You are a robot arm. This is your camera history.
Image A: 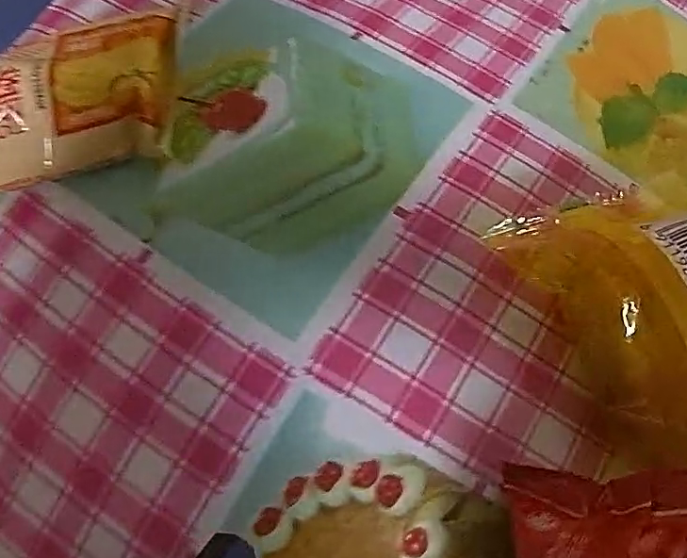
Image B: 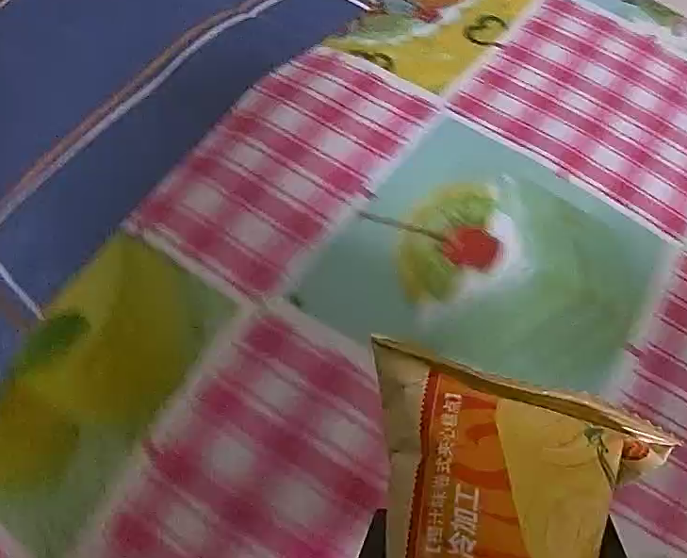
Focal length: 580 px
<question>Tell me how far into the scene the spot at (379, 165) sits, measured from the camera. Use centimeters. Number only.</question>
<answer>23.6</answer>
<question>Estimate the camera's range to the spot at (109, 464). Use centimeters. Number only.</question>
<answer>17.5</answer>
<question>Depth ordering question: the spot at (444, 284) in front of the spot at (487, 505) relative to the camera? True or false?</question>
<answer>false</answer>
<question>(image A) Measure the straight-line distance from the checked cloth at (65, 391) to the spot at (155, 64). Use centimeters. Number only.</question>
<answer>10.3</answer>
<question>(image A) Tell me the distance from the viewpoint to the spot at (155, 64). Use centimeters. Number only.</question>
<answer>17.4</answer>
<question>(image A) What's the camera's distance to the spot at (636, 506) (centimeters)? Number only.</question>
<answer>11.9</answer>
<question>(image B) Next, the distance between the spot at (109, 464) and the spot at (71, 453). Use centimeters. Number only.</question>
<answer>1.6</answer>
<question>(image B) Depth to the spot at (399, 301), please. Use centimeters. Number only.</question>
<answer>20.3</answer>
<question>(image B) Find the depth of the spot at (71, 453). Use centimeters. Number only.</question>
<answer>17.7</answer>
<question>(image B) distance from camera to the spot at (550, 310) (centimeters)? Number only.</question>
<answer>20.2</answer>
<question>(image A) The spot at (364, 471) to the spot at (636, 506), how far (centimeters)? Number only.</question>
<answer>7.4</answer>
